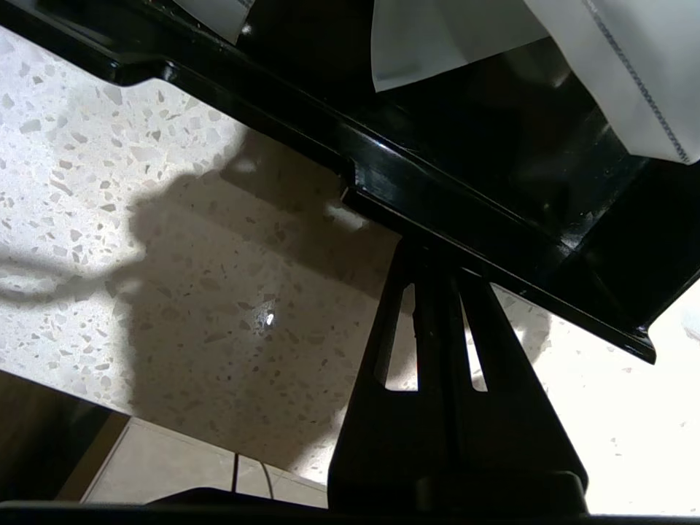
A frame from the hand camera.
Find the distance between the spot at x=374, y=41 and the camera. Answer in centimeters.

11.5 centimeters

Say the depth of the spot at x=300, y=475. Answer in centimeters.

19.0 centimeters

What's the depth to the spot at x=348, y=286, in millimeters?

154 millimeters

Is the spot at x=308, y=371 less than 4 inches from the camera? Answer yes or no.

No

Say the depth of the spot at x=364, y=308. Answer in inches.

6.2 inches

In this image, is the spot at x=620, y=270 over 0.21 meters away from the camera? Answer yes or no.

No

